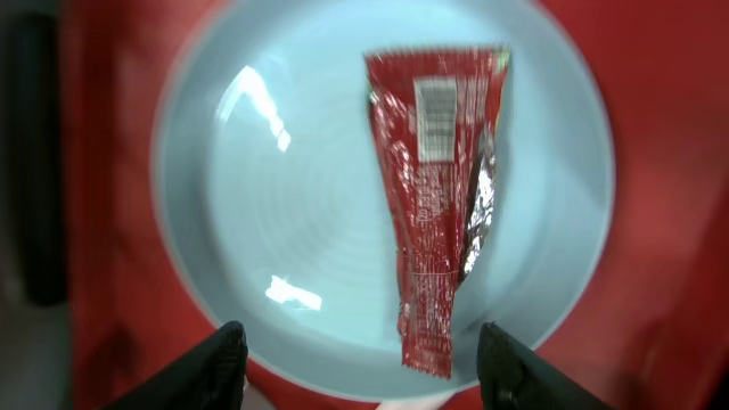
Given the gripper's current pointing direction, how far ahead of the fingertips is the plate at column 271, row 204, in inches? Round it.
3in
The plate at column 271, row 204 sits on which side of the fingers, left or right?
left
